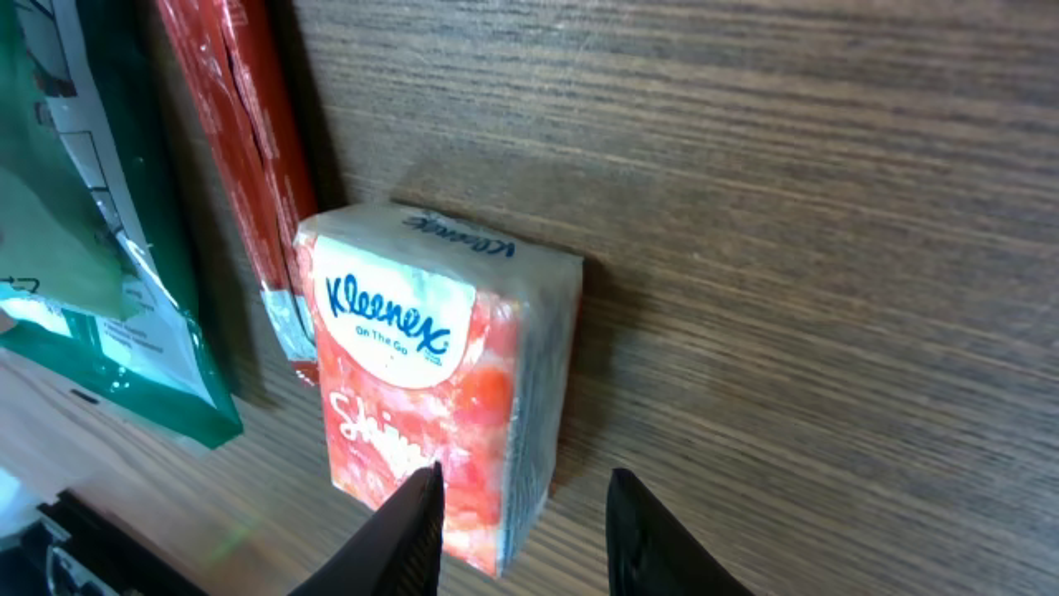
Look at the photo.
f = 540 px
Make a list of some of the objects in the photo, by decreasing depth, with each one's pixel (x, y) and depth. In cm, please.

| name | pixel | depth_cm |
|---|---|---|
| green plastic pouch | [91, 73] | 13.5 |
| red stick packet | [225, 53] | 11.4 |
| Kleenex tissue pack | [444, 340] | 9.5 |

